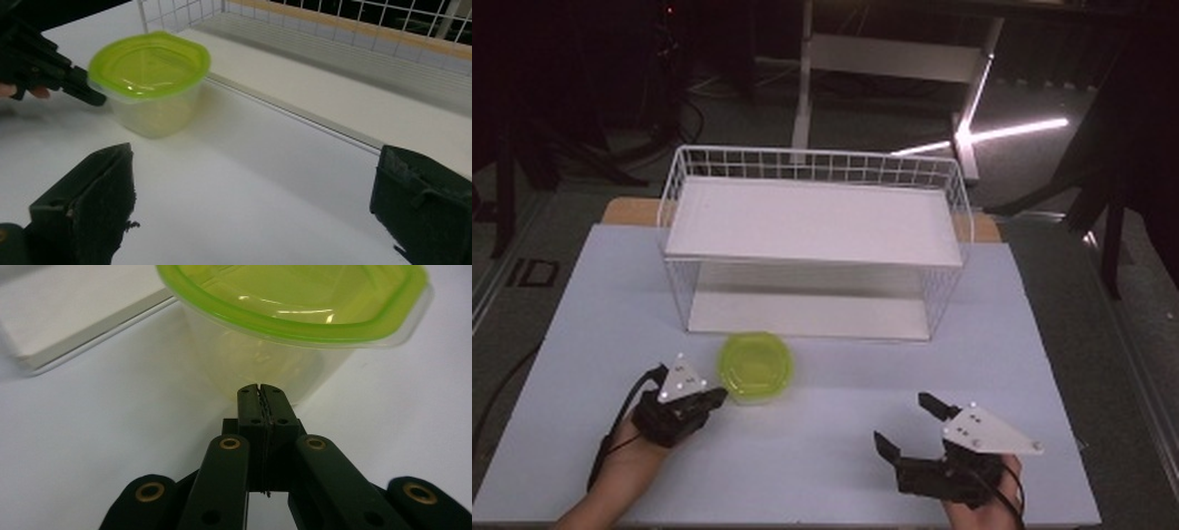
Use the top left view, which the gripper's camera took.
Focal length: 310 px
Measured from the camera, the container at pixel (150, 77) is 31.3 centimeters away.
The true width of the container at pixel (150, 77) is 10.3 centimeters.
